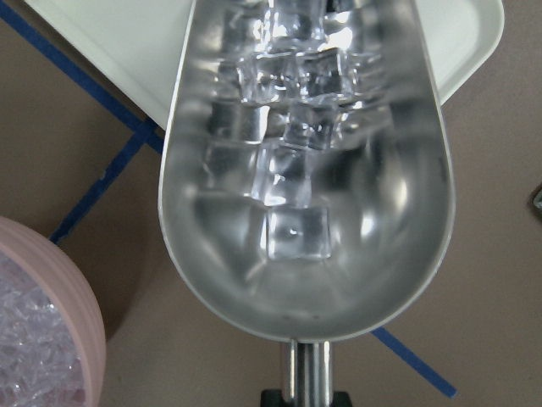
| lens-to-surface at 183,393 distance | 31.8 cm |
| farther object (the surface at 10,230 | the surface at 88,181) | The surface at 88,181 |
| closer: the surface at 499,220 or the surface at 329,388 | The surface at 329,388 |
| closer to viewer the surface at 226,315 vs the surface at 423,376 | The surface at 226,315 |
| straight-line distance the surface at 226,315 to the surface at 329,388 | 4.2 cm |
